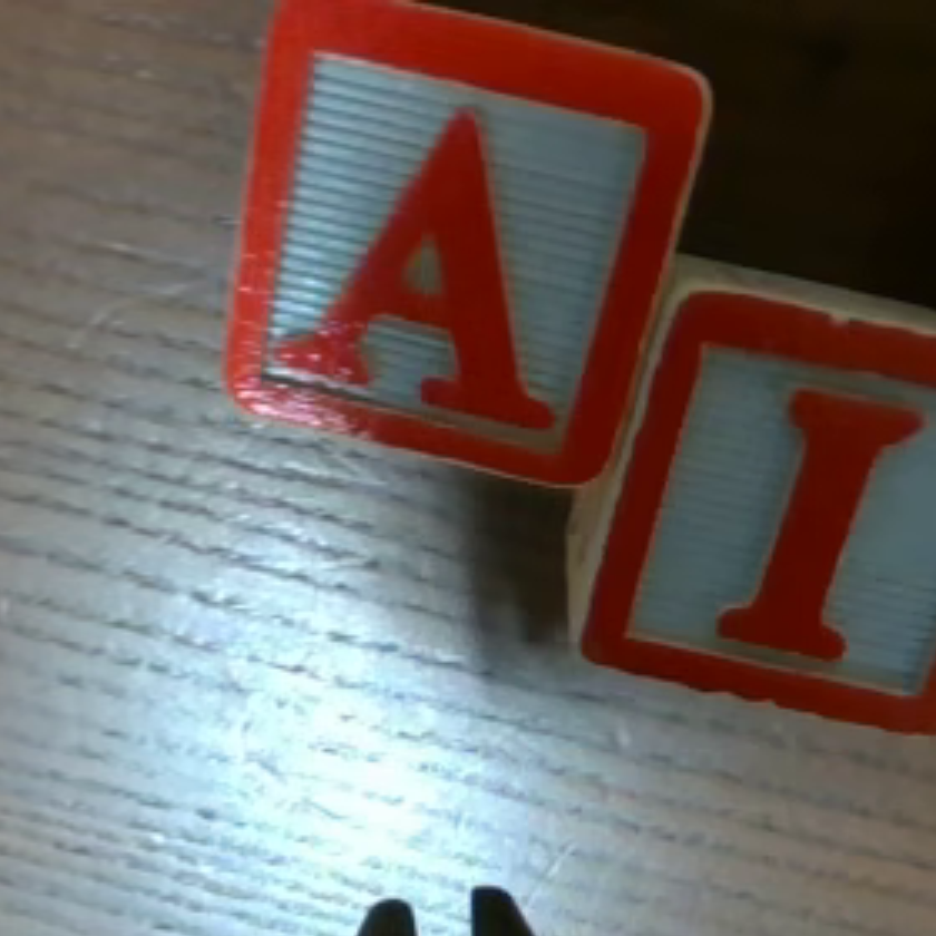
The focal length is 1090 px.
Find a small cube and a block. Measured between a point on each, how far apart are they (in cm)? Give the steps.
Small cube: pixel (803, 523), depth: about 7.8 cm
Block: pixel (476, 152), depth: about 7.2 cm
Offset in the image plane: about 3.4 cm
Depth offset = 7.8 - 7.2 = 0.6 cm
Straight-line distance = sqrt(offset in the image plane^2 + depth offset^2) = sqrt(3.4^2 + 0.6^2) = 3.5 cm
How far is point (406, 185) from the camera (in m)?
0.073
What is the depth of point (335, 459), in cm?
11.2
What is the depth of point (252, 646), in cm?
12.1
